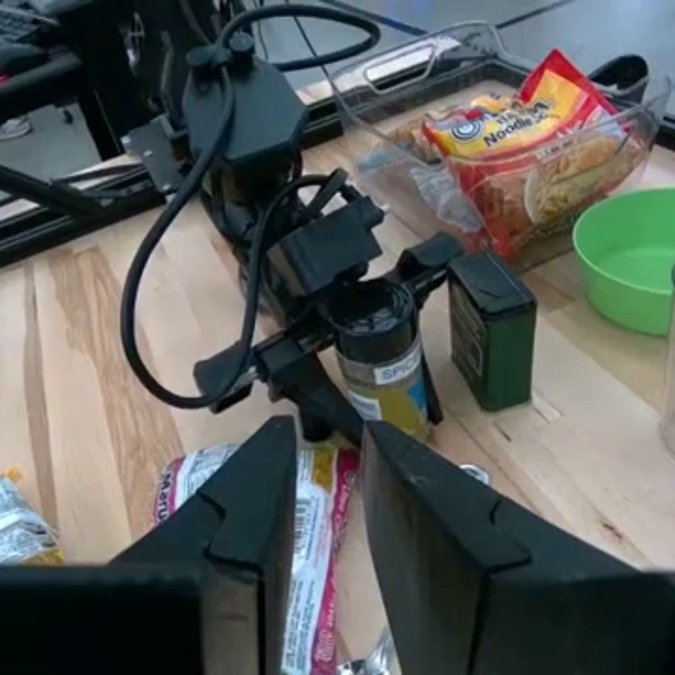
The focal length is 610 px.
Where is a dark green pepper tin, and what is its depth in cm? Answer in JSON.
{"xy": [495, 329], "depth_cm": 32.8}
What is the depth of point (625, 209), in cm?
43.6
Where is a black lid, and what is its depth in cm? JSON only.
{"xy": [377, 342], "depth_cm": 30.3}
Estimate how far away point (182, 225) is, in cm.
63.5
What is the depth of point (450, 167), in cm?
44.3
